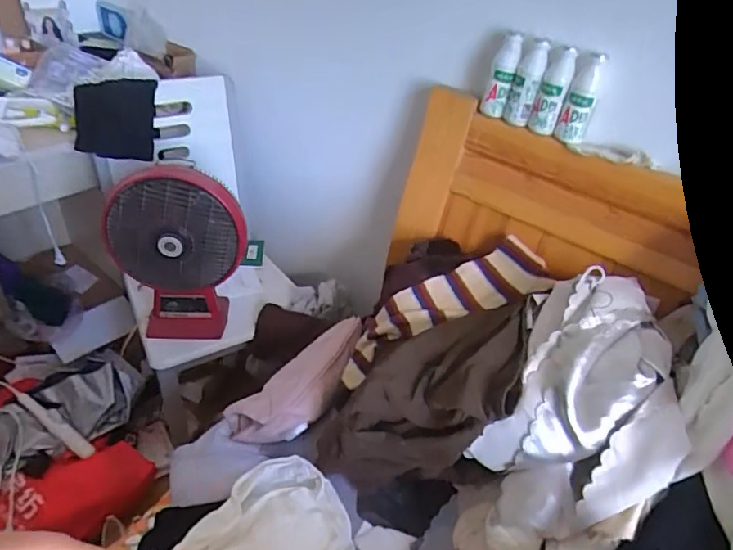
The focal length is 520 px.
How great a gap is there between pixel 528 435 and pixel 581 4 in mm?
735

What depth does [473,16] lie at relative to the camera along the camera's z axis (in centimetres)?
83.8

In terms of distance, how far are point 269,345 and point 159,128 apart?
2.055 feet

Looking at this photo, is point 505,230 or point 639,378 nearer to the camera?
point 639,378

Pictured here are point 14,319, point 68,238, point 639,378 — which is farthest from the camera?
point 68,238

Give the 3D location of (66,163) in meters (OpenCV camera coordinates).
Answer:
(-0.744, -0.277, 1.301)

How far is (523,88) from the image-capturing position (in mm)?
894

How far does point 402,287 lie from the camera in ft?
3.375

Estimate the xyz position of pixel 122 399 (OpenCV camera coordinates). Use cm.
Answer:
(-62.3, 31.8, 133.8)

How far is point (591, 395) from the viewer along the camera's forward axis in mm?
694

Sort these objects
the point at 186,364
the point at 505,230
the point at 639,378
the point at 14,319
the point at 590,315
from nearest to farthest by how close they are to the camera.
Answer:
the point at 639,378 < the point at 590,315 < the point at 505,230 < the point at 186,364 < the point at 14,319

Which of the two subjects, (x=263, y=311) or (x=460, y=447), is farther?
(x=263, y=311)

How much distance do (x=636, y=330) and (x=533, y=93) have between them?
43.1 centimetres

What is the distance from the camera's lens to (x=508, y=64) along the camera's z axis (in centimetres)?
91.7

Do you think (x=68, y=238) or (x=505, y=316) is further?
(x=68, y=238)

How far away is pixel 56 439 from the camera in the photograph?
1.254m

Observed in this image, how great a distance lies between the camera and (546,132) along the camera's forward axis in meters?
0.906

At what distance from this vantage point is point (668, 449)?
0.646 m

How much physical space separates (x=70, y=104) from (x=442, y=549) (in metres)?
1.350

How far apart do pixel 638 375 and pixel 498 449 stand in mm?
212

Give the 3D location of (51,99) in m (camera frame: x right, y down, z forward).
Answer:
(-0.828, -0.462, 1.381)

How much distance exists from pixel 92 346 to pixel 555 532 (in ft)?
4.608

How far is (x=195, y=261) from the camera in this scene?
112.5 cm
